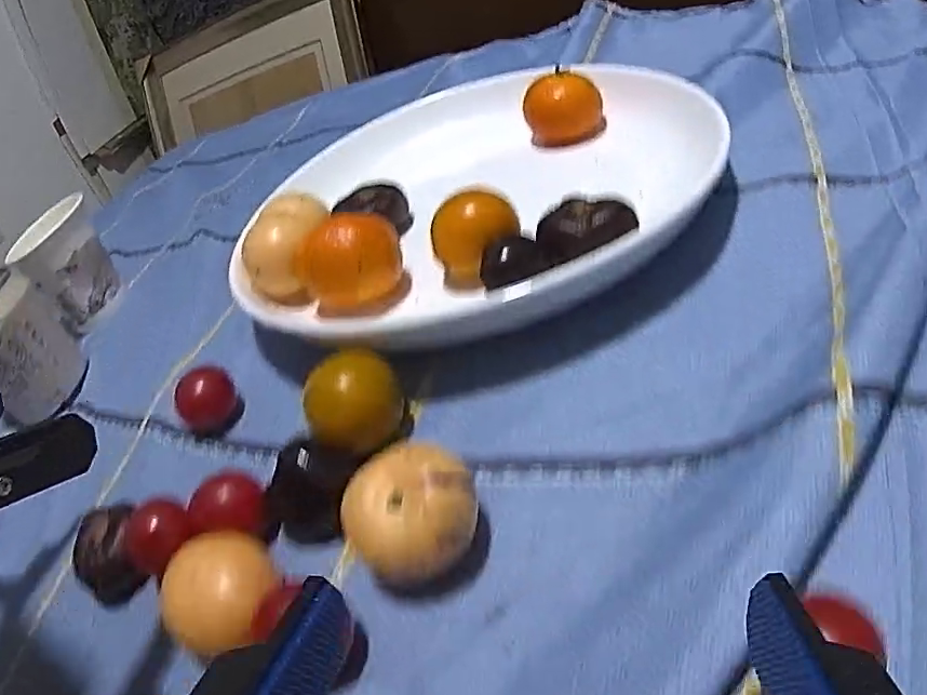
(1) Suppose a tracker confused the two and placed the red tomato at (157, 526) at the tan round fruit at (410, 507)'s location. In the image, is its error toward the right or left?
Solution: Right.
(2) From the camera's spot, on which side of the tan round fruit at (410, 507) should I tell someone to look for the orange at (565, 107), left or right?
Solution: Right.
(3) For a person standing opposite the camera and facing it, which side of the orange at (565, 107) is the red tomato at (157, 526) on from their point of view, right or left?
Solution: Right.
(4) Would an on-camera flash light the orange at (565, 107) less strongly than the tan round fruit at (410, 507)?
Solution: Yes.
